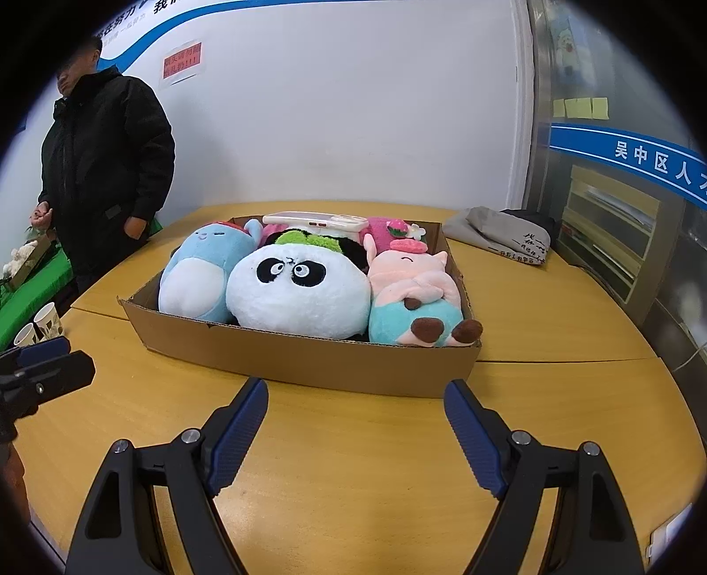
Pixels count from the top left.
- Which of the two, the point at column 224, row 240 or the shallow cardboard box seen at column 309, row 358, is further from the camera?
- It's the point at column 224, row 240.
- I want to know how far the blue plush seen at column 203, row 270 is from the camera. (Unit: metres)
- Estimated at 0.306m.
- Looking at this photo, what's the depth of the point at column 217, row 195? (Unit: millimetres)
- Close to 1068mm.
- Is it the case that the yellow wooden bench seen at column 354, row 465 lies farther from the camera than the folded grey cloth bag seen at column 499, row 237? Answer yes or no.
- No.
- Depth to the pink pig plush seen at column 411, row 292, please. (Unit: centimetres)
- 26.7cm, roughly.
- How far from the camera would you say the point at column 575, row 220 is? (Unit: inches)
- That's 26.6in.
